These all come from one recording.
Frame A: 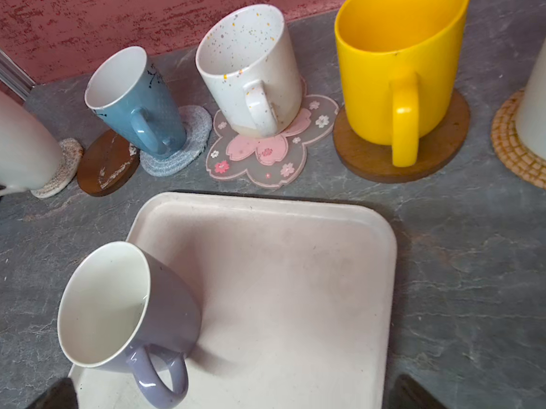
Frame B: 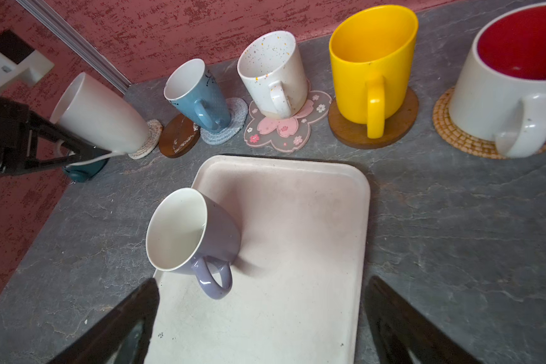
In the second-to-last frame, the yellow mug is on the right.
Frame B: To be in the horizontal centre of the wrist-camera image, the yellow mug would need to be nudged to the left.
